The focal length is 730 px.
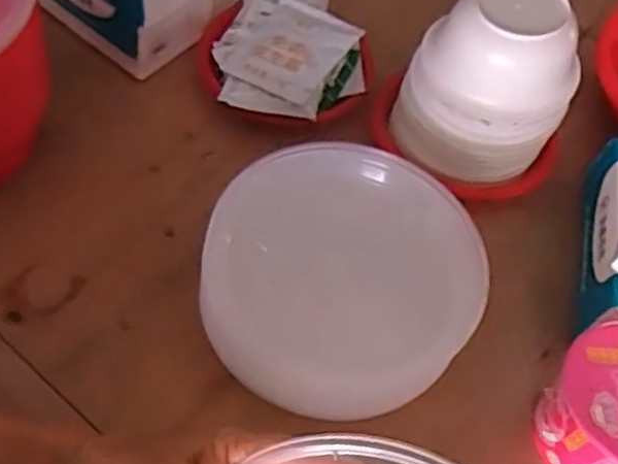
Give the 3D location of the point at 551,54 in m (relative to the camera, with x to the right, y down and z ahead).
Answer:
(0.154, -0.113, 0.520)

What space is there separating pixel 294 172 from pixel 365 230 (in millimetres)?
61

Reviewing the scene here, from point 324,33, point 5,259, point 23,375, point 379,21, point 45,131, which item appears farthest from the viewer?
point 379,21

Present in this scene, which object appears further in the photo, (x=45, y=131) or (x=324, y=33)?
(x=324, y=33)

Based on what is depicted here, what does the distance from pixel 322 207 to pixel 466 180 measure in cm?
15.0

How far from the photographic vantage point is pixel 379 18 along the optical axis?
0.701m

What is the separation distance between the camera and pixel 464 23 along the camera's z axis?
0.533 meters

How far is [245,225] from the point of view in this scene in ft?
1.541

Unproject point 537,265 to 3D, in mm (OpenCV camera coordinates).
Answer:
(164, 27, 565)

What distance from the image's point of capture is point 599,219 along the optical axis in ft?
1.870

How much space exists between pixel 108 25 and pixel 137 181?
14.2 centimetres

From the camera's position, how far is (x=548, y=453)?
0.472 metres

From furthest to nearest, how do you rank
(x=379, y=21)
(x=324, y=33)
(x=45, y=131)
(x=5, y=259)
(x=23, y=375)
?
(x=379, y=21)
(x=324, y=33)
(x=45, y=131)
(x=5, y=259)
(x=23, y=375)

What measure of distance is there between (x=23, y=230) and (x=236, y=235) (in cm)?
17.2

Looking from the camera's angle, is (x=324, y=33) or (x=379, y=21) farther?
(x=379, y=21)

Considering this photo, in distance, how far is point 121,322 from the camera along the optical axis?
0.489m

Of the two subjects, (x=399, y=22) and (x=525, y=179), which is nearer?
(x=525, y=179)

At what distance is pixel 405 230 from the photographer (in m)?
0.481

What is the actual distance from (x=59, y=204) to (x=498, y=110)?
12.60 inches

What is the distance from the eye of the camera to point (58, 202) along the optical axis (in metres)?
0.536

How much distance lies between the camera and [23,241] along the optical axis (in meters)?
0.514

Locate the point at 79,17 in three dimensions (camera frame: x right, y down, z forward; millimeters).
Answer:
(-196, -182, 627)

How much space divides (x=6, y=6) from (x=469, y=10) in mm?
304
